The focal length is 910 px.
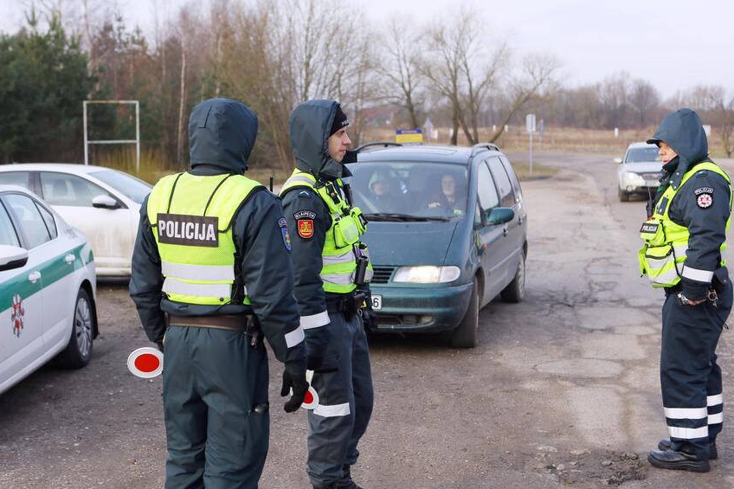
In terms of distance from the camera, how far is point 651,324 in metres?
8.96

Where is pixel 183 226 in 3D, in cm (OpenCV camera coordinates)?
(-68, -7, 335)

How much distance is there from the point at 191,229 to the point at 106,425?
3.02 metres

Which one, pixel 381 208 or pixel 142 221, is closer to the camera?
pixel 142 221

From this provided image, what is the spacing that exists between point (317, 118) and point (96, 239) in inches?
277

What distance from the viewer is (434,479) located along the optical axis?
4911 millimetres

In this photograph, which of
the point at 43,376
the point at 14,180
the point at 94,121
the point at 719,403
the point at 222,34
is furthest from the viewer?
the point at 222,34

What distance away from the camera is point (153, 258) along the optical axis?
3547 mm

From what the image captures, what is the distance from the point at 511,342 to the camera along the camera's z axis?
824cm

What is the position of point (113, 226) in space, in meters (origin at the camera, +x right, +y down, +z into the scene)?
(-2.94, -0.21, 10.56)

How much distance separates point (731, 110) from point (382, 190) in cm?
5340

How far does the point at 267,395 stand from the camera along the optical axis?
3.39 m

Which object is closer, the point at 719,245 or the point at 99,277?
the point at 719,245

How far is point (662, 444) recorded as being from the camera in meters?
5.20

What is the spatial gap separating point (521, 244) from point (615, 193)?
19.1 metres

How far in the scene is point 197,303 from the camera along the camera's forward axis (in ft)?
11.0

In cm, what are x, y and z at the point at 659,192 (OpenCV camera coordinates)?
(168, -30, 527)

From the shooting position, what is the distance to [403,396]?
650cm

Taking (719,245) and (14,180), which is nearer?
(719,245)

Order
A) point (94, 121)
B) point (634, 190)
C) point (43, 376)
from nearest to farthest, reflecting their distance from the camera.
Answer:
point (43, 376)
point (634, 190)
point (94, 121)

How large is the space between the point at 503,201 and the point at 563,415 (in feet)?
12.4

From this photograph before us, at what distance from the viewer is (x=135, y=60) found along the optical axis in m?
46.5

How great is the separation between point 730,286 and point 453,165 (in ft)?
13.0
